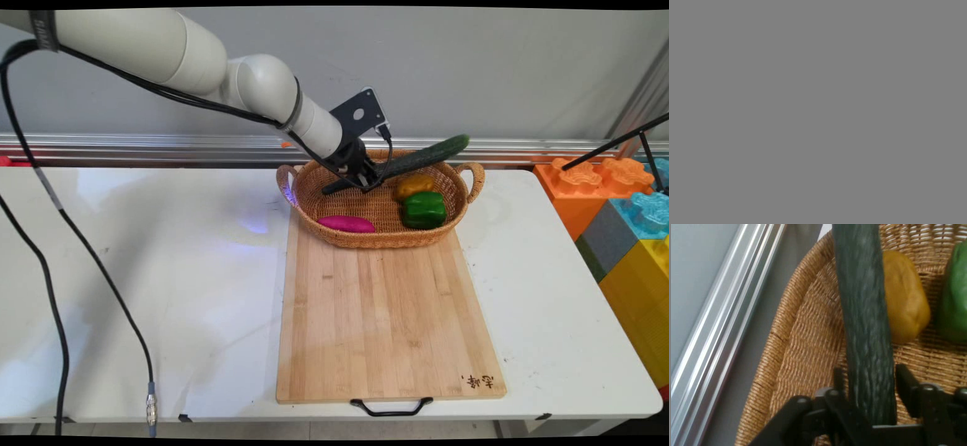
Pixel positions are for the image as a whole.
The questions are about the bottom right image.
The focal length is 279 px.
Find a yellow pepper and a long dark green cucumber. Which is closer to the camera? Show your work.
Yellow pepper: at (904, 302), depth ≈ 23.5 cm
Long dark green cucumber: at (862, 307), depth ≈ 16.4 cm
Compare the depths: 16.4 < 23.5
Closer: long dark green cucumber
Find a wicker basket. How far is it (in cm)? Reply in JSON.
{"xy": [791, 363], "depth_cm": 28.1}
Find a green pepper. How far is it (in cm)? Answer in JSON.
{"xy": [955, 302], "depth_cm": 22.0}
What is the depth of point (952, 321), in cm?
22.6
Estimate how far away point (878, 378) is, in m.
0.162
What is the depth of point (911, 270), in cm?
24.7
